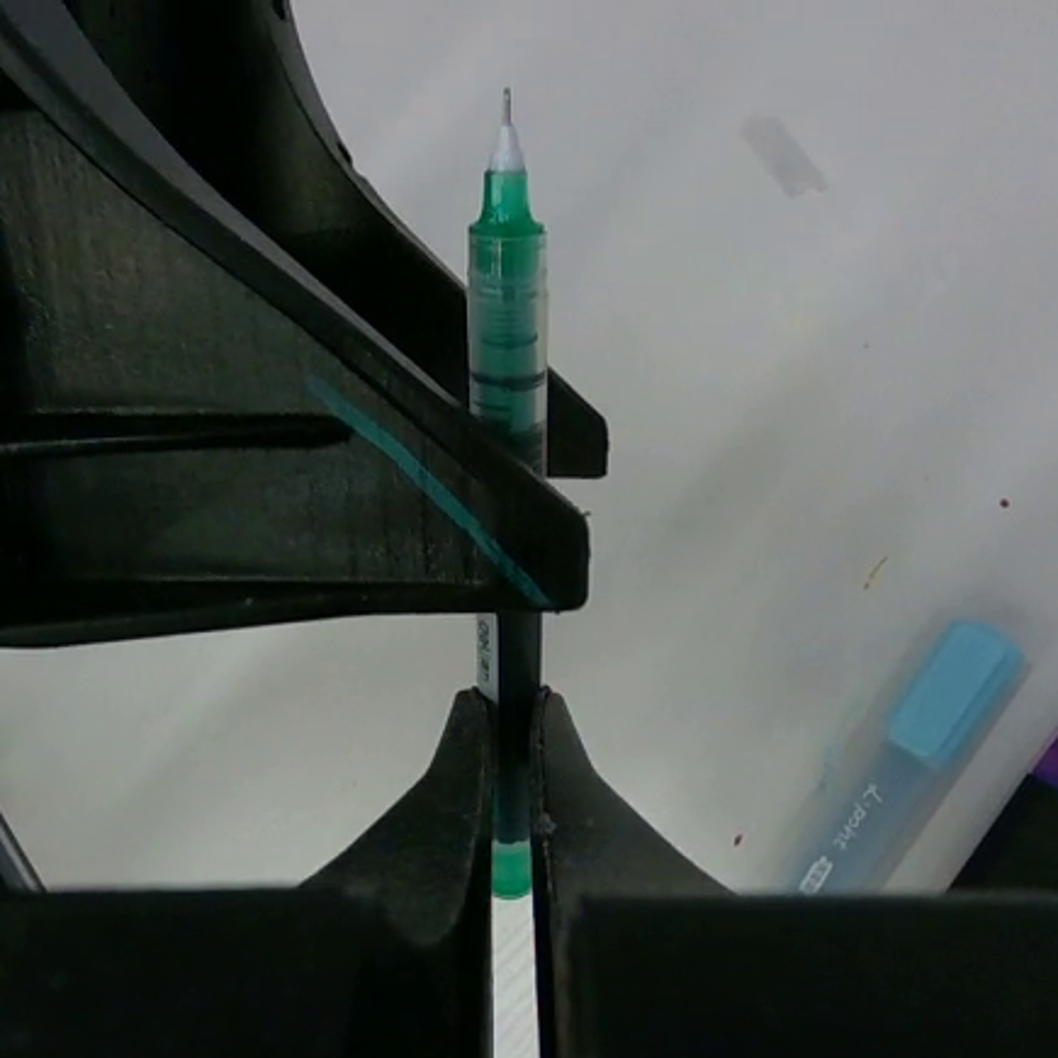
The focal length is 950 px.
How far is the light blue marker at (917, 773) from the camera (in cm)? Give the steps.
Actual size ~ 2.1 cm
Edge pixels: (880, 749), (942, 789)
Size in the image = sqrt((942 - 880)**2 + (789 - 749)**2) = 74 px
Distance = focal length * actual size / size in the image = 950 * 2.1 / 74 = 27.0 cm
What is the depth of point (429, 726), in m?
0.354
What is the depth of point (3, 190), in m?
0.107
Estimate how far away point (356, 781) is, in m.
0.358
